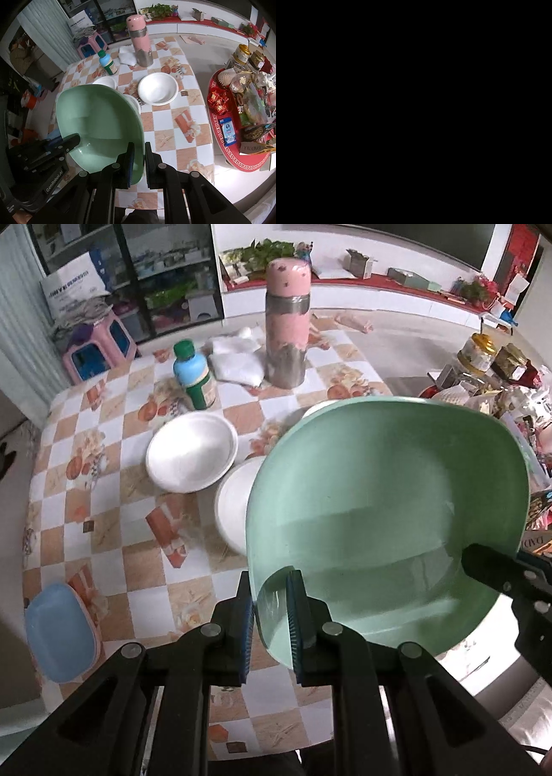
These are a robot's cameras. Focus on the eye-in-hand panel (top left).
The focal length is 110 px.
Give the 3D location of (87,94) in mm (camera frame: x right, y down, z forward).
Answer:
(-68, -31, 127)

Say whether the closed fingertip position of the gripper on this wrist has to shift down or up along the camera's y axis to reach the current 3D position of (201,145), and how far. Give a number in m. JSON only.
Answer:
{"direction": "down", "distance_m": 0.047}

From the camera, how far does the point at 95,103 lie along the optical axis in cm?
13.4

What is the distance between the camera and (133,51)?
453 millimetres

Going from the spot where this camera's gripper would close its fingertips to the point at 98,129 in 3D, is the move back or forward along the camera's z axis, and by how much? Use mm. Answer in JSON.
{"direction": "forward", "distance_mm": 24}

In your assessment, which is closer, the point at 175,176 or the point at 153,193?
the point at 175,176

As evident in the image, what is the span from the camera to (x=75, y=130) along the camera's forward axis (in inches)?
6.02

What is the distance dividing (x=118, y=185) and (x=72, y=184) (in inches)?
1.36

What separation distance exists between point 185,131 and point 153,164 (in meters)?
0.257

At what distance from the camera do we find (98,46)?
112.5 cm

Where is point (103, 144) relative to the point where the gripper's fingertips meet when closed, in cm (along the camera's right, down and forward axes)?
(-5.8, 0.6, 3.0)

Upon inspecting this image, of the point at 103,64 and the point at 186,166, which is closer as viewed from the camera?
the point at 186,166

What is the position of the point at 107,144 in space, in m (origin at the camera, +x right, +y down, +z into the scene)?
(-0.049, 0.041, 0.157)

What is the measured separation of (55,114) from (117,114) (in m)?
0.543

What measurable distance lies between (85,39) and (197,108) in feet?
4.710

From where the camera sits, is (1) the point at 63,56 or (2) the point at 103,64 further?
(1) the point at 63,56

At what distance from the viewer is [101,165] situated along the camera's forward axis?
0.517 feet

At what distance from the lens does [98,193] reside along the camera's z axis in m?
0.048

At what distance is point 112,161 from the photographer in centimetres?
15.6

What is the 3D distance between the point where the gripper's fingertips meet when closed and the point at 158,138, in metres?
0.202

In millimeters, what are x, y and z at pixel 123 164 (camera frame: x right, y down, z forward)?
(-13, 39, 82)

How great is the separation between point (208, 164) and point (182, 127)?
15.0 cm

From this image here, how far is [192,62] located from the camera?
105.5 centimetres

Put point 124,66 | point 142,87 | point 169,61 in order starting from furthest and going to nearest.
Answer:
point 124,66
point 169,61
point 142,87

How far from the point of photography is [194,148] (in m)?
0.279

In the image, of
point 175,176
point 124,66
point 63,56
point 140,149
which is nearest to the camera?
point 175,176

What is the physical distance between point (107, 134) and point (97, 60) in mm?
547
